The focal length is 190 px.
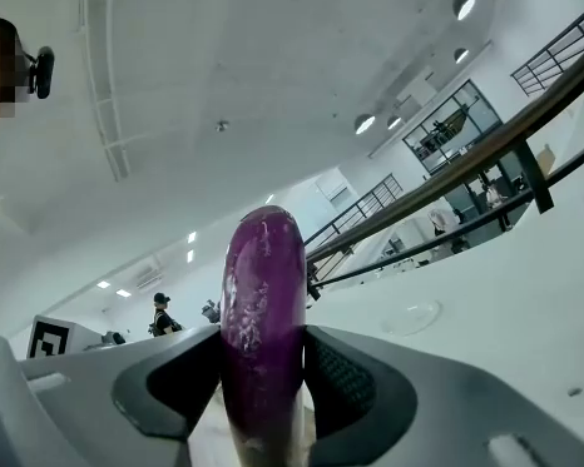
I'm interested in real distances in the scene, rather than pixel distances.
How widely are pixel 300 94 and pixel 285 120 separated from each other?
0.67m

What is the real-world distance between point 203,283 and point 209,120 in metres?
6.53

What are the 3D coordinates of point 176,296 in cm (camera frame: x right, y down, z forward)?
(-465.6, 257.1, 660.7)

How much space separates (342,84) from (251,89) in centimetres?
250.7

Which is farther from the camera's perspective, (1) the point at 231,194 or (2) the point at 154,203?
(1) the point at 231,194

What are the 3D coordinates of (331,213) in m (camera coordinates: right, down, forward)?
(1.344, -0.679, 6.424)

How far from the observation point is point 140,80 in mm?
1461

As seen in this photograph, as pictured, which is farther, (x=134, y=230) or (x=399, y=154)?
(x=399, y=154)

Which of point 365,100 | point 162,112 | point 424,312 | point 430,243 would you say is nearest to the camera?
point 424,312

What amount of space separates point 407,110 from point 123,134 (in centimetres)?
776.5

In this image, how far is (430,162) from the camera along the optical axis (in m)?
6.58

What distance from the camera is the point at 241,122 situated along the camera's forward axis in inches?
128.19

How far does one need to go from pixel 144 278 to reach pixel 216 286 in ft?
9.73

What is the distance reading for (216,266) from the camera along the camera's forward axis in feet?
25.24

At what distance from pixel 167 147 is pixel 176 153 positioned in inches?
8.94

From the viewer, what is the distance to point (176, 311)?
253.75 inches

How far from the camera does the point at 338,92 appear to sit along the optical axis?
408.6 centimetres

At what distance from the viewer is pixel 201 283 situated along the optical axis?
723.1cm

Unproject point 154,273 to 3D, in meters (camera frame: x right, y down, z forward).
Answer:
(-5.390, 1.601, 6.256)

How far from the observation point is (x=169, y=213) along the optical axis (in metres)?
2.57

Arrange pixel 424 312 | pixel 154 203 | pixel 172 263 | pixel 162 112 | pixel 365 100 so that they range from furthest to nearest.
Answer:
pixel 172 263 > pixel 365 100 > pixel 154 203 > pixel 162 112 > pixel 424 312

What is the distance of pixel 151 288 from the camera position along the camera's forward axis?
614.8cm

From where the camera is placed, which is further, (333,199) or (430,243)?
(333,199)
